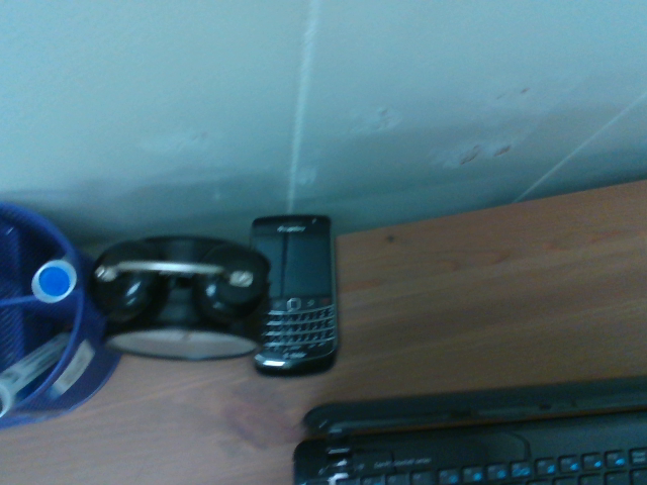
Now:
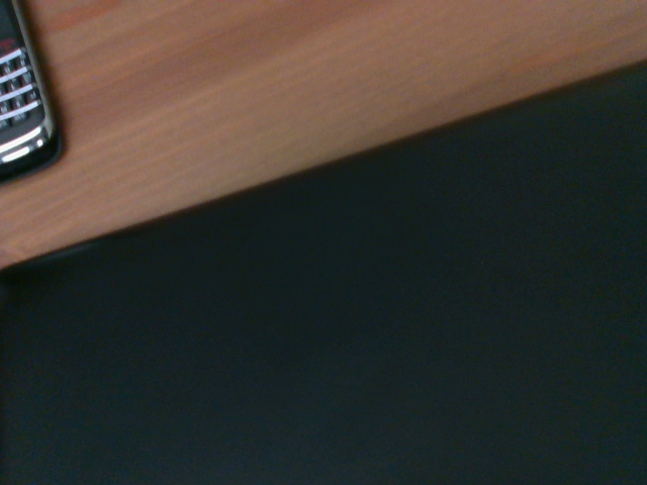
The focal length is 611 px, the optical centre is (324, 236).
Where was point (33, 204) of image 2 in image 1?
[311, 388]
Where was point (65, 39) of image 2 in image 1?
[348, 298]
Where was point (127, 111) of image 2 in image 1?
[373, 347]
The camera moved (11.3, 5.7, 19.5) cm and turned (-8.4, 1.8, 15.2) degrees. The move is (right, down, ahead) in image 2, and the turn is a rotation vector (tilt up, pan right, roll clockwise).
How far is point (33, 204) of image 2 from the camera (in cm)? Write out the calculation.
Same point in image 1: (311, 388)
Lens distortion: small
Corrected for the turn = (311, 388) rotated by (8.4, -1.8, -15.2) degrees = (320, 297)
Disparity in x = 320 - 33 = 287 px
Pixels from centre = 320 - 324 = -4 px
Depth = (focal length × move right - pixels from centre × move ahead) / disparity = (611 × 11.3 - (-4) × 19.5) / 287 = (6904.3 - (-78)) / 287 = 6982.3 / 287 = 24.3 cm
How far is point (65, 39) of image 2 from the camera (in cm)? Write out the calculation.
Same point in image 1: (348, 298)
Lens distortion: small
Corrected for the turn = (348, 298) rotated by (8.4, -1.8, -15.2) degrees = (332, 203)
Disparity in x = 332 - 65 = 267 px
Pixels from centre = 332 - 324 = 8 px
Depth = (focal length × move right - pixels from centre × move ahead) / disparity = (611 × 11.3 - 8 × 19.5) / 267 = (6904.3 - 156) / 267 = 6748.3 / 267 = 25.3 cm
